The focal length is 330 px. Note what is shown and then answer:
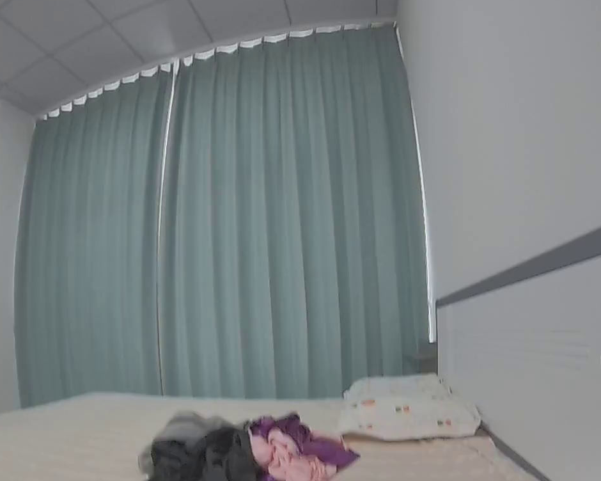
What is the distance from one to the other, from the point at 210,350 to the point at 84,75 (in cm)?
260.2

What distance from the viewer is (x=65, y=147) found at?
2.682 meters

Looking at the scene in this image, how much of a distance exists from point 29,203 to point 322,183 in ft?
8.692

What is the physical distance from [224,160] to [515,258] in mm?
1953

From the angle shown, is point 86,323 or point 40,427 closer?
point 40,427

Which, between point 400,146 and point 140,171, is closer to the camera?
point 400,146

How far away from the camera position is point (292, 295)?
6.430ft

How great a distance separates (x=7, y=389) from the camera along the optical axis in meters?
2.102

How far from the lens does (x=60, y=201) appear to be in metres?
2.533

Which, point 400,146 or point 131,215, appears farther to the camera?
point 131,215

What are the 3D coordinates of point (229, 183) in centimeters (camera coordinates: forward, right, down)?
(222.2, -46.4, -38.0)

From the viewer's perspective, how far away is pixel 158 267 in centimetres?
217.0

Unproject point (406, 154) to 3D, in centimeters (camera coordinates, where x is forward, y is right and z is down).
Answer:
(205.6, 64.4, -55.1)

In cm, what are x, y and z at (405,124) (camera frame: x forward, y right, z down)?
(211.1, 65.3, -76.3)

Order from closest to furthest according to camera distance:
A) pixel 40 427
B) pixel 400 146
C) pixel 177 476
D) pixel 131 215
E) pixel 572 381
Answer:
pixel 572 381
pixel 177 476
pixel 40 427
pixel 400 146
pixel 131 215

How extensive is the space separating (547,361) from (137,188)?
8.434 feet

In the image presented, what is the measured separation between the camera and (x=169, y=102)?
251.7cm

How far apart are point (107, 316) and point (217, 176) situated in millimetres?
1271

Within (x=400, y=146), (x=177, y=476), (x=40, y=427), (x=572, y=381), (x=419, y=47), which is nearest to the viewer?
(x=572, y=381)

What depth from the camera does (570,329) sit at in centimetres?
43.9

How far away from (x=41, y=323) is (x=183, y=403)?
1.827 metres

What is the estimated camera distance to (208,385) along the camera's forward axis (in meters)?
1.911

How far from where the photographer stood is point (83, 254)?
234.7 cm
